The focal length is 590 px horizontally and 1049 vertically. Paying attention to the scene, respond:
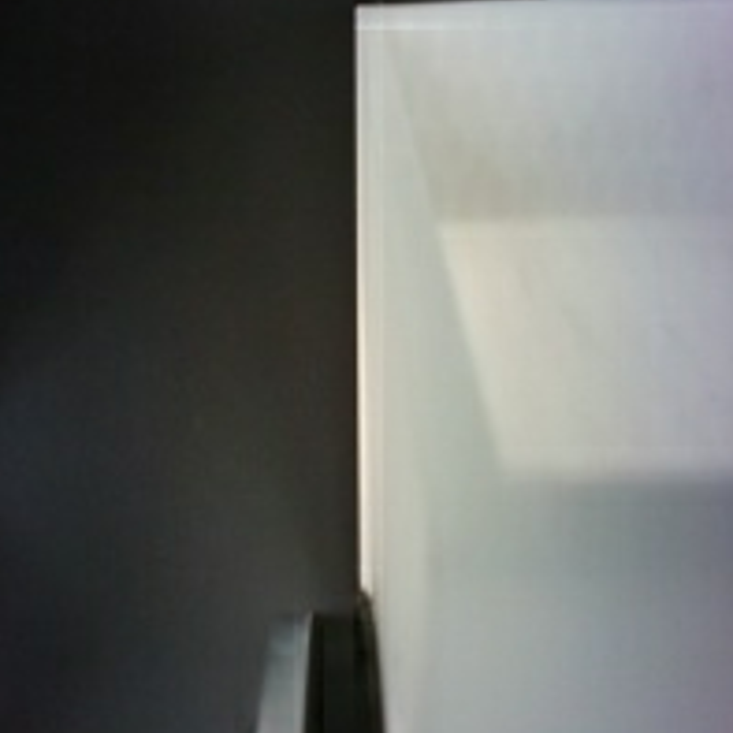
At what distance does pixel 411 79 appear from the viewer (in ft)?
0.41

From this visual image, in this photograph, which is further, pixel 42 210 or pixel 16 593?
pixel 16 593

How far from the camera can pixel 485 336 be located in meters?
0.14

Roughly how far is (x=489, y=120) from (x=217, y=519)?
97 millimetres

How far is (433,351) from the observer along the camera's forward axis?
0.446 ft

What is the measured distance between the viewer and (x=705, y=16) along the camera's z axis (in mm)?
133

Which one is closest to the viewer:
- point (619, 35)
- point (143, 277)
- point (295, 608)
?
point (619, 35)

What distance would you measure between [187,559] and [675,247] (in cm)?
13.6

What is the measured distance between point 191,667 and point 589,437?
120mm

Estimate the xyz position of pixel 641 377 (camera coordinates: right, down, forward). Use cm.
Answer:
(6.4, 0.1, 13.8)

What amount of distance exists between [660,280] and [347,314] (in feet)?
0.24

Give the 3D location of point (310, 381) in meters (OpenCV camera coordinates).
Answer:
(-0.015, 0.002, 0.162)

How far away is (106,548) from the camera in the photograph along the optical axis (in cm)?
16.6

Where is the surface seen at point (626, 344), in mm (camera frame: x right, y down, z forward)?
(60, -3, 137)

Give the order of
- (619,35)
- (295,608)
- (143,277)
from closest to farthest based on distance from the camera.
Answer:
(619,35) → (143,277) → (295,608)

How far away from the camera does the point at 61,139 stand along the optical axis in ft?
0.46

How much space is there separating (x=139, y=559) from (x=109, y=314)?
0.04m

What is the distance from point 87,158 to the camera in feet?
0.47

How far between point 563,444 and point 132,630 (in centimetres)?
12.5

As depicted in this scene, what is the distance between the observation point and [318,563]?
0.17 metres

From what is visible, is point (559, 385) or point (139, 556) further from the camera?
point (139, 556)

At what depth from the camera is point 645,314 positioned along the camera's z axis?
0.449ft

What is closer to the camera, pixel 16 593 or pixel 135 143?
pixel 135 143
